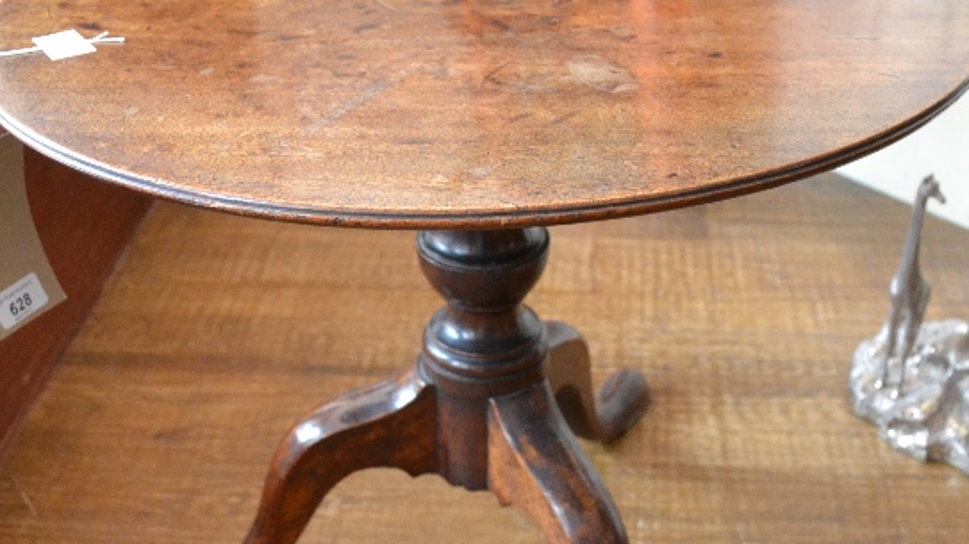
How far does the giraffe figurine seen at x=909, y=288 lie from the point of view of this shot in m? A rough figure will do. Number only. -> 1.7
How far does the spot at pixel x=504, y=123 lie from the point of view of this shot in m? A rough figure will do. Number only. -> 1.2
How far does the spot at pixel x=812, y=466 lie from the point of view of this shot in m? A rough figure will do. Number only. -> 1.7
How far does the spot at pixel x=698, y=450 lie from the point of view of this shot in m? A rough figure will do. Number only. -> 1.7
How far does the spot at pixel x=728, y=494 lie from the point of view of this shot in m? A rough figure will do. Number only. -> 1.7
